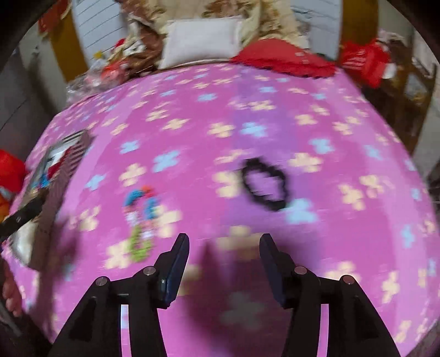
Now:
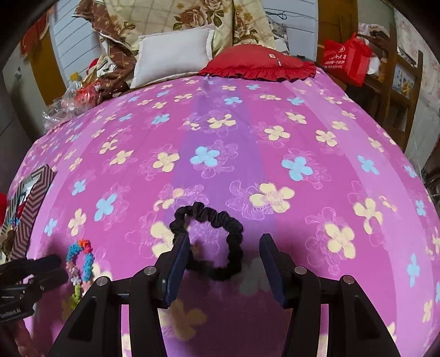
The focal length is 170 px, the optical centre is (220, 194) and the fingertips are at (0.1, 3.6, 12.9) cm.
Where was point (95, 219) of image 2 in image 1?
[155, 171]
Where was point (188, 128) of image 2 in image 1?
[235, 107]
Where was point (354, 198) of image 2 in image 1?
[361, 172]
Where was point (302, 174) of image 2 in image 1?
[324, 150]
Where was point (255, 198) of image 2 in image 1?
[294, 161]
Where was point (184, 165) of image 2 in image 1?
[237, 134]
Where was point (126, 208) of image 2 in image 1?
[192, 161]
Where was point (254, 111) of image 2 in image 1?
[287, 100]
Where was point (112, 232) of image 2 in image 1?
[178, 180]
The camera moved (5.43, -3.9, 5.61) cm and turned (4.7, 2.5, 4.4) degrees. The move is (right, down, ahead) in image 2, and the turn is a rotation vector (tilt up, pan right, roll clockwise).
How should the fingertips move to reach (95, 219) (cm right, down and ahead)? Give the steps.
Match in image 1: (155, 171)
Lens distortion: too large to triangulate
Depth ~ 16.8 cm
Right of the camera ~ -15.7 cm
Down from the camera ~ 3.1 cm
From the fingertips = (right, down, depth) - fingertips = (-15.7, 3.1, 16.8) - (0.1, 3.6, 12.9) = (-15.8, -0.5, 3.9) cm
Is that point where the fingertips would close? no
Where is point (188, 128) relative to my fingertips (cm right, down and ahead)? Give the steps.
Match in image 1: (235, 107)
Lens distortion: too large to triangulate
Depth ~ 25.3 cm
Right of the camera ~ -5.1 cm
Down from the camera ~ -10.5 cm
From the fingertips = (right, down, depth) - fingertips = (-5.1, -10.5, 25.3) - (0.1, 3.6, 12.9) = (-5.2, -14.1, 12.4) cm
Is that point where the fingertips would close? no
